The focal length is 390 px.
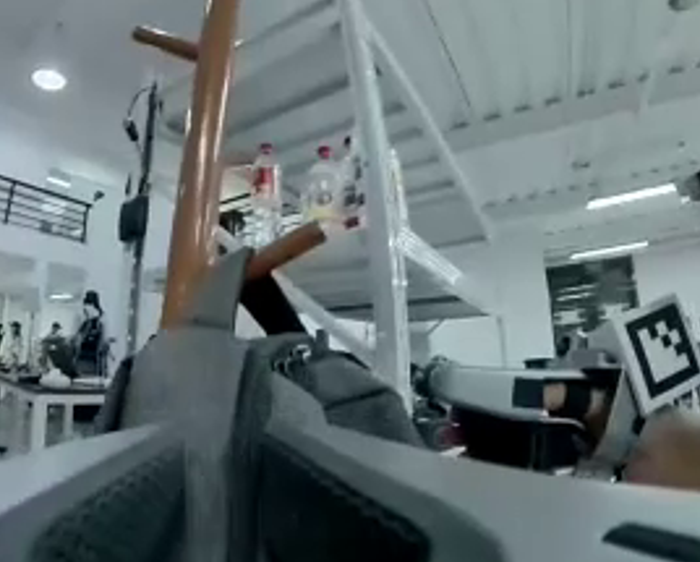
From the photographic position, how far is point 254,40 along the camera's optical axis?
77.8 centimetres

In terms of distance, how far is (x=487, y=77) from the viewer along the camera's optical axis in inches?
112.07

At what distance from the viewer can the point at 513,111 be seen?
3.394 metres

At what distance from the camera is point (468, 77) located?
2826 millimetres

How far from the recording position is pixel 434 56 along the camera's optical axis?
2543 mm

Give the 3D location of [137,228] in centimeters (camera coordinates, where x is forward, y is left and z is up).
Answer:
(80.0, 47.9, 11.6)

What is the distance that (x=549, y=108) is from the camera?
334.5 cm

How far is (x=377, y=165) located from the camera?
0.580 metres

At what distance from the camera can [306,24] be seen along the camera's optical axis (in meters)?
0.731

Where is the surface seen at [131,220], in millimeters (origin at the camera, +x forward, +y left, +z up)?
(812, 501, 137)

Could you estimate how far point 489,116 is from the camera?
135.76 inches
